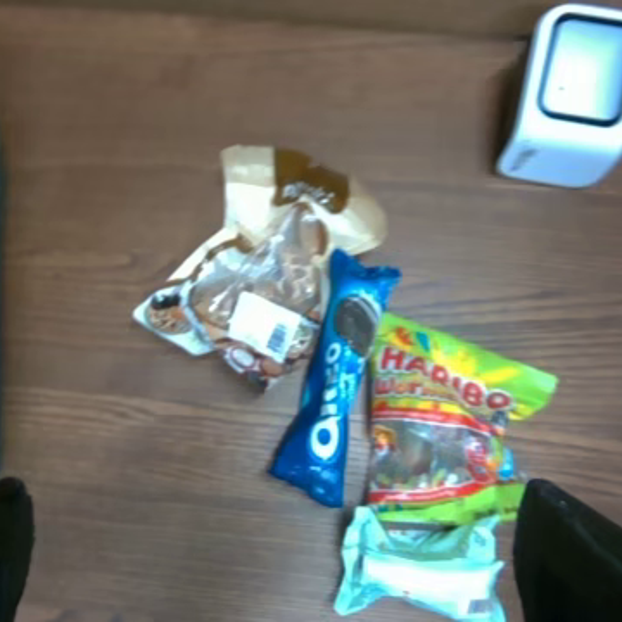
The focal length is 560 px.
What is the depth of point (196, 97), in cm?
53.3
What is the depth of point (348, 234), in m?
0.463
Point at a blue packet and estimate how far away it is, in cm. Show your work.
Location: (308, 465)
Edges: (305, 489), (368, 267)
Apparent size = √((368 − 305)² + (489 − 267)²) = 231 px
Actual size ≈ 18.0 cm
Distance from the camera = focal length × actual size ÷ apparent size = 560 × 18.0 ÷ 231 = 43.6 cm
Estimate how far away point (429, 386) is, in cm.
42.0
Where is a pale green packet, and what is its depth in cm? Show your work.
Location: (427, 567)
Edges: (343, 560), (500, 569)
Apparent size = √((500 − 343)² + (569 − 560)²) = 157 px
Actual size ≈ 11.0 cm
Distance from the camera = focal length × actual size ÷ apparent size = 560 × 11.0 ÷ 157 = 39.2 cm
